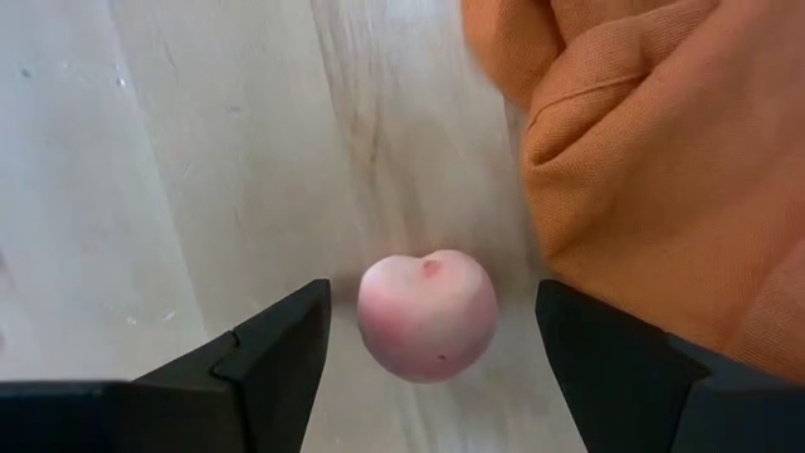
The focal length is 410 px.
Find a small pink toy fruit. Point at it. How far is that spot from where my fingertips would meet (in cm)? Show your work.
Where the fingertips would meet: at (442, 301), depth ≈ 11.0 cm
Small pink toy fruit: at (425, 296), depth ≈ 9.3 cm
Forward = object depth - fingertip depth = 9.3 - 11.0 = -1.7 cm
Right of the fingertips ≈ -0.5 cm
Down from the fingertips ≈ -0.4 cm
Distance = sqrt(forward^2 + right^2 + down^2) = sqrt((-1.7)^2 + (-0.5)^2 + (-0.4)^2) = 1.8 cm
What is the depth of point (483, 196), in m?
0.111
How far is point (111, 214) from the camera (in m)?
0.105
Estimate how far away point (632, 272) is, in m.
0.101
